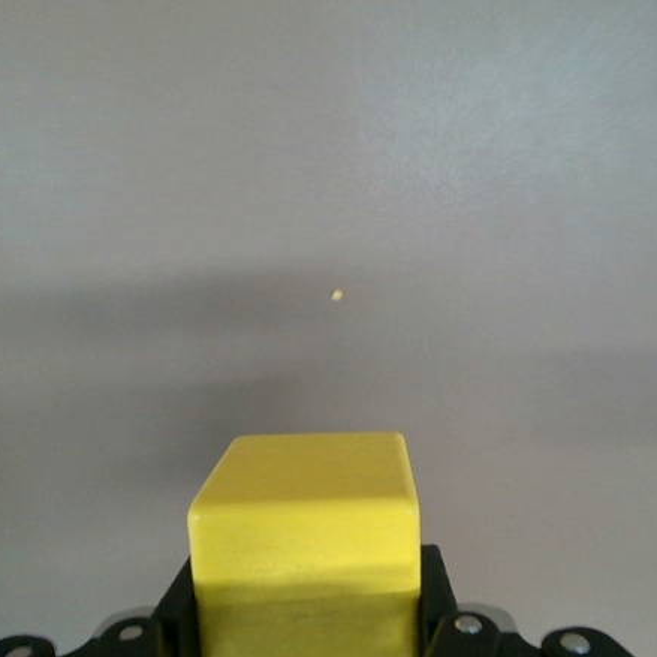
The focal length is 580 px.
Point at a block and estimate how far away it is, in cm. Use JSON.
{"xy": [306, 520], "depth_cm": 12.6}
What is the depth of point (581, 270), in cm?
29.4
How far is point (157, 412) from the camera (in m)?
0.32
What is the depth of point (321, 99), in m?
0.28
